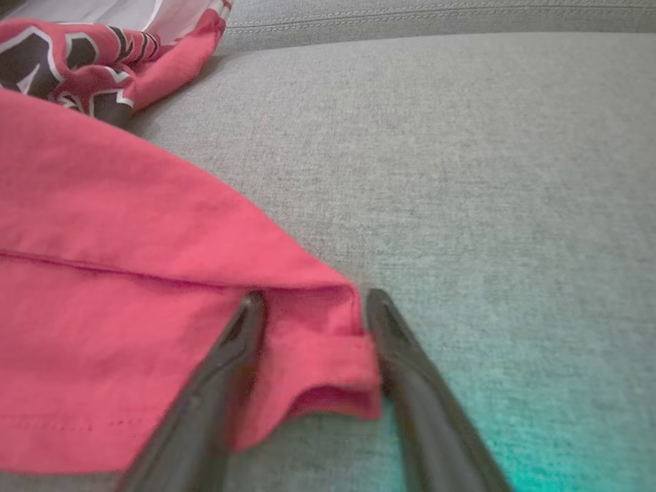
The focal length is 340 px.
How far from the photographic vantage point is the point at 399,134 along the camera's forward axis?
5.96 inches

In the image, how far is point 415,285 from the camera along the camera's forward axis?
4.12 inches

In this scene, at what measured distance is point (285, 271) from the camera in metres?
0.101

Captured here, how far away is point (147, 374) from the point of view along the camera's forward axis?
0.092 metres

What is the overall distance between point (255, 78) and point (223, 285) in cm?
15.0

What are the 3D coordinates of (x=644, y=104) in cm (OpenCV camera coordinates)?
(14.1, -6.3, 15.5)

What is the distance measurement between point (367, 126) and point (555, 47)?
13.3 cm

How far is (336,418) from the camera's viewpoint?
0.274 feet

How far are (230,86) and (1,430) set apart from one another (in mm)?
188

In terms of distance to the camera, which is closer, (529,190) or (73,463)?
(73,463)

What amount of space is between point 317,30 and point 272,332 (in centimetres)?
37.0

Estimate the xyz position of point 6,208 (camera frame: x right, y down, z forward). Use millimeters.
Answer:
(-109, -13, 107)

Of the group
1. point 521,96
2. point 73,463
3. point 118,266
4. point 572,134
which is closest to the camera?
point 73,463

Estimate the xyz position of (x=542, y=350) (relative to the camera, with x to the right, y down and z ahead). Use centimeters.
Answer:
(5.8, 2.8, 9.0)

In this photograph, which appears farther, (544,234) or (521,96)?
(521,96)

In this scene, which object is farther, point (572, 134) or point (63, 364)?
point (572, 134)

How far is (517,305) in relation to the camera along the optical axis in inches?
3.87

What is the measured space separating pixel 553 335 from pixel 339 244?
0.067 m

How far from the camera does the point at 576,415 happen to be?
0.264 feet

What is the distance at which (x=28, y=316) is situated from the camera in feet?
0.322

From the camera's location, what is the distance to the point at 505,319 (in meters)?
0.096

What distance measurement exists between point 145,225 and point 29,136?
51mm

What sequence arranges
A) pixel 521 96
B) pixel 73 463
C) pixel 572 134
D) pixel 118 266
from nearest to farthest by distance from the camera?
pixel 73 463, pixel 118 266, pixel 572 134, pixel 521 96
